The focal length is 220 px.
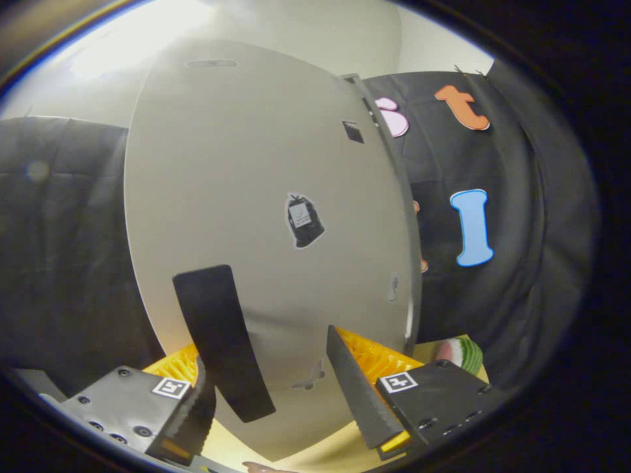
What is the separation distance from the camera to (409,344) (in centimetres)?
30.4

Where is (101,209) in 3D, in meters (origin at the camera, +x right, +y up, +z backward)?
(-0.825, 0.141, -0.523)

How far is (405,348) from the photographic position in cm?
30.6

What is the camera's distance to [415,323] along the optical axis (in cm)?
30.7

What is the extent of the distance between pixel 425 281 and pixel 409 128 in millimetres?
673

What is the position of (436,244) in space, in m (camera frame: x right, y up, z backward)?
(0.451, -0.026, -0.708)

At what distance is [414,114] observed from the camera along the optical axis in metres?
0.65

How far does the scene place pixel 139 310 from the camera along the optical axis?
0.59 metres

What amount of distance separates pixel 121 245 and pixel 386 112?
4.027 feet

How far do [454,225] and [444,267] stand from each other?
17.9cm

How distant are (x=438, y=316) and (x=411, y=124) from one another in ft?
2.84

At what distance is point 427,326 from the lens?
2.435 ft

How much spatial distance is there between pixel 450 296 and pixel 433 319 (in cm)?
13.4

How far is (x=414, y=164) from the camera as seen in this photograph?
2.316 feet

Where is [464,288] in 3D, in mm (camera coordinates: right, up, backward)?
(579, -213, -655)

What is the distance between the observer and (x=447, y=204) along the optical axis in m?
0.66

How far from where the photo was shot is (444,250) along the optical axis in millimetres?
692
